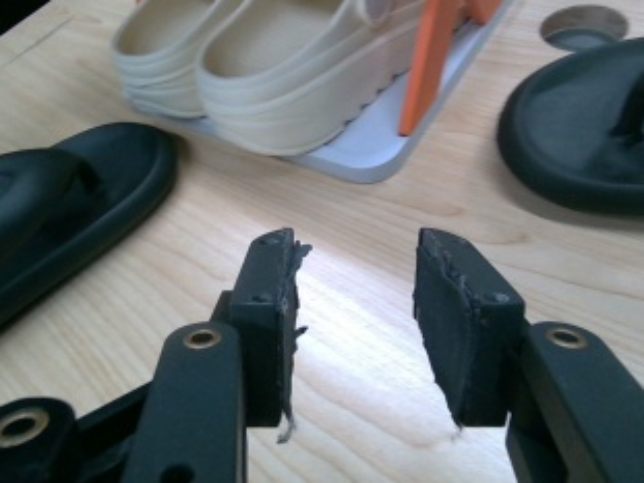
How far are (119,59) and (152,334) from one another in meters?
0.171

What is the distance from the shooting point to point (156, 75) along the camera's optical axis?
0.898 feet

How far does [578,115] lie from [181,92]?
0.224 metres

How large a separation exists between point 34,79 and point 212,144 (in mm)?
244

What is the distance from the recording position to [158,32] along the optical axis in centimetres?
30.8

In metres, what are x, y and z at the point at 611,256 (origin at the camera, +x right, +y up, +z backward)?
(0.128, -0.006, -0.197)

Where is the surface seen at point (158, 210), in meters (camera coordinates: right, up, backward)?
(-0.103, 0.020, -0.282)

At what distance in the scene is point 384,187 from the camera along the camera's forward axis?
0.249m

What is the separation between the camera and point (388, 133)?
255 mm

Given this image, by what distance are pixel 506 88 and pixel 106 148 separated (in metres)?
0.258

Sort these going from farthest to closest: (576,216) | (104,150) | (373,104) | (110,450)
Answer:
(104,150)
(373,104)
(576,216)
(110,450)

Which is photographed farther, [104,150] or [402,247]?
[104,150]

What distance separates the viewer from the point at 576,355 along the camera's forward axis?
2.61 inches

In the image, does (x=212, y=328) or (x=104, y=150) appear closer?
(x=212, y=328)

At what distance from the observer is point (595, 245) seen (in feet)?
0.662

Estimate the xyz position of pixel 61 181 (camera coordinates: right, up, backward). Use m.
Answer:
(-0.143, 0.033, -0.245)

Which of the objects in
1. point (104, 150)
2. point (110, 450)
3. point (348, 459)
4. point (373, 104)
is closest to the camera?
point (110, 450)

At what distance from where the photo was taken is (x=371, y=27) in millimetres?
242

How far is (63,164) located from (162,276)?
0.084m

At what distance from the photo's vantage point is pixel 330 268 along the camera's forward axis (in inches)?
8.99

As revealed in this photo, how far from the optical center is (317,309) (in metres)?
0.217

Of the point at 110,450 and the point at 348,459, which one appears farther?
the point at 348,459

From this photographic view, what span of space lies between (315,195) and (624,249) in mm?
152
